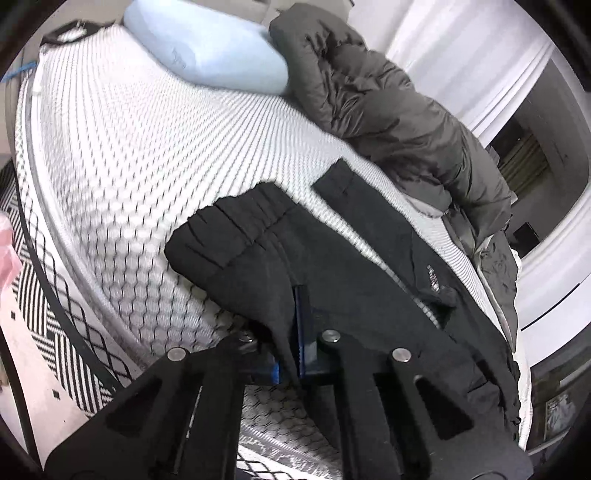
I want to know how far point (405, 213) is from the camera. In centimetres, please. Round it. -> Estimated at 49 cm.
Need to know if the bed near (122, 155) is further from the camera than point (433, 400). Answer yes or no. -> yes
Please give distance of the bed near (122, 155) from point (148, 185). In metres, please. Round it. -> Around 0.05 m, point to point.
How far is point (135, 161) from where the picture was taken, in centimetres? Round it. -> Close to 16 cm.
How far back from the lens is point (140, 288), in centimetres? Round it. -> 11 cm.
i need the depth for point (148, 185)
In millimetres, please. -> It's 157 mm away.
